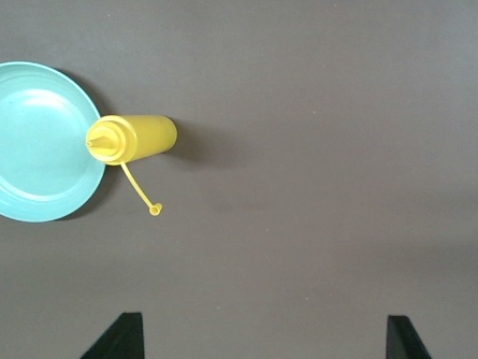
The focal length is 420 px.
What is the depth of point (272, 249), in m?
0.552
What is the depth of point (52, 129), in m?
0.524
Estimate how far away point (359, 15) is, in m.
0.505
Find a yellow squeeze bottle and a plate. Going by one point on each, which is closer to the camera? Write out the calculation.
Yellow squeeze bottle: pixel (119, 139), depth ≈ 38.5 cm
Plate: pixel (22, 117), depth ≈ 52.2 cm
Compare the depths: 38.5 < 52.2
Closer to the camera: yellow squeeze bottle
